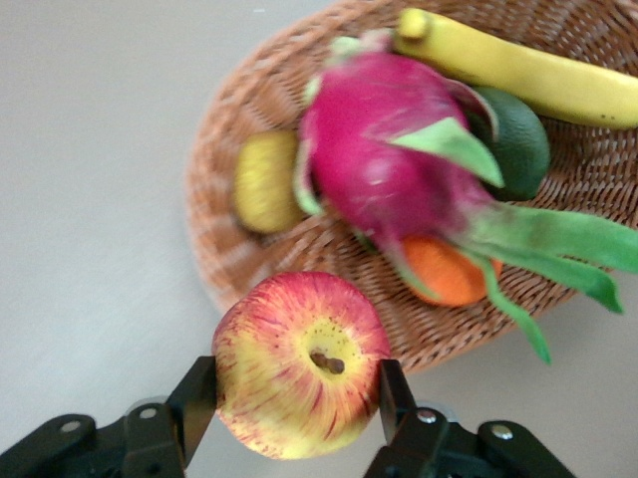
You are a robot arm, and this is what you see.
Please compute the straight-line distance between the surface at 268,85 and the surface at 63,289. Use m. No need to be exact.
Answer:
0.23 m
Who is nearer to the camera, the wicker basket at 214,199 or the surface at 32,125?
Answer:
the wicker basket at 214,199
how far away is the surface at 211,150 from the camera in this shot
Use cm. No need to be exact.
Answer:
24 cm
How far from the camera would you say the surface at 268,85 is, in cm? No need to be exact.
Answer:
25 cm
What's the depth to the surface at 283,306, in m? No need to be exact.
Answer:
0.15 m
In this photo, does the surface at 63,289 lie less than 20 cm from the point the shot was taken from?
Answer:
no
